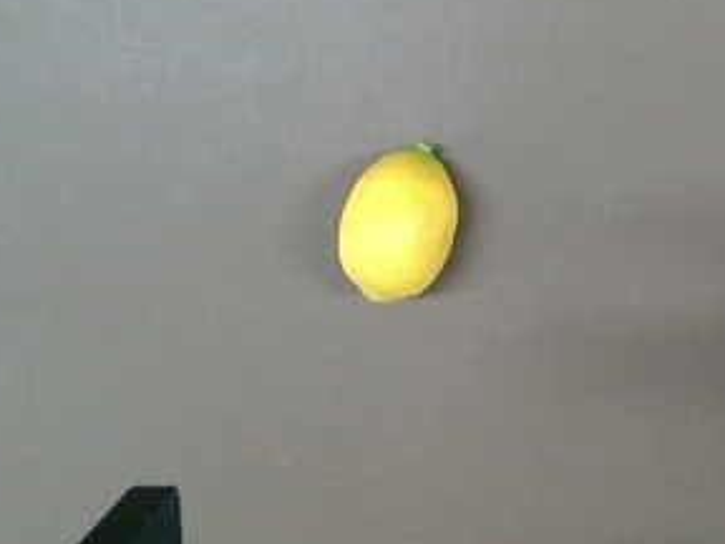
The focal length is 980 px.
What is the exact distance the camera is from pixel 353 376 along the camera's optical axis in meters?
0.62

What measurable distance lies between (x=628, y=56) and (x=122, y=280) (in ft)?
1.10

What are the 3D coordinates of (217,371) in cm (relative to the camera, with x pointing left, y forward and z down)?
(8.5, 63.0, 5.9)

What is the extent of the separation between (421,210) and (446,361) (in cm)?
11.7

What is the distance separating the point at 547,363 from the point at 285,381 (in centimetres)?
16.1

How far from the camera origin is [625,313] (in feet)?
1.91

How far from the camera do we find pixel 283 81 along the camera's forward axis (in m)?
0.59

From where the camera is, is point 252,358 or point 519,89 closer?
point 519,89

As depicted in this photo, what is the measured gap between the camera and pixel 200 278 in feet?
2.04

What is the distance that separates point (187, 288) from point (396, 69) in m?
0.18

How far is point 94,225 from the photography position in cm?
62.6

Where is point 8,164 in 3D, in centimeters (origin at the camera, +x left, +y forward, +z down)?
(21.0, 62.8, -6.7)

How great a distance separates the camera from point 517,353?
1.961 feet

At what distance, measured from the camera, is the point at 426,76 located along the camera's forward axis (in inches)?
22.74

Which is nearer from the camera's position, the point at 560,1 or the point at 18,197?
the point at 560,1

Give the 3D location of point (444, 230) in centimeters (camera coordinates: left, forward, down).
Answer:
(-4.6, 54.0, -2.3)

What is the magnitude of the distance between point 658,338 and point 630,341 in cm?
1.7

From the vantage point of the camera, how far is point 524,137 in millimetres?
574

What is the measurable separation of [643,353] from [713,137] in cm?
13.9

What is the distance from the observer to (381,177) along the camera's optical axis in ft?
1.79
